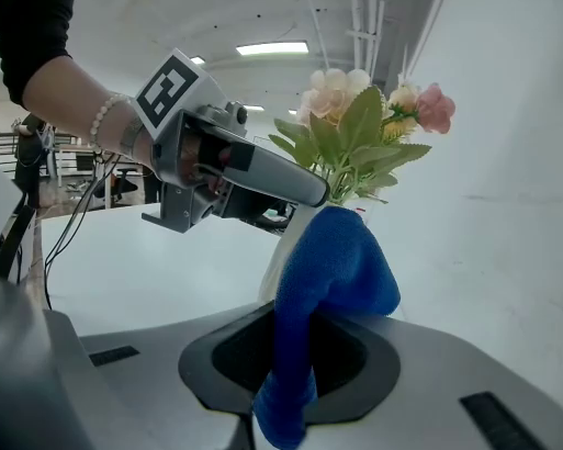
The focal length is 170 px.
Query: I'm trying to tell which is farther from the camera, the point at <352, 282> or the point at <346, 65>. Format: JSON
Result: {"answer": "point at <346, 65>"}
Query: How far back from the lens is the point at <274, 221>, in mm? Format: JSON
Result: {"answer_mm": 2023}
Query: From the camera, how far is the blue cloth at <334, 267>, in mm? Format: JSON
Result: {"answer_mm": 77}
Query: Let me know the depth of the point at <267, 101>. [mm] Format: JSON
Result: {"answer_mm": 4083}
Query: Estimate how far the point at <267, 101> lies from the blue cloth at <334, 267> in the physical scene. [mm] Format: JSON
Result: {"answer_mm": 5359}
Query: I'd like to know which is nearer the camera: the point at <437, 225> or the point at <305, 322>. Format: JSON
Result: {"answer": "point at <305, 322>"}
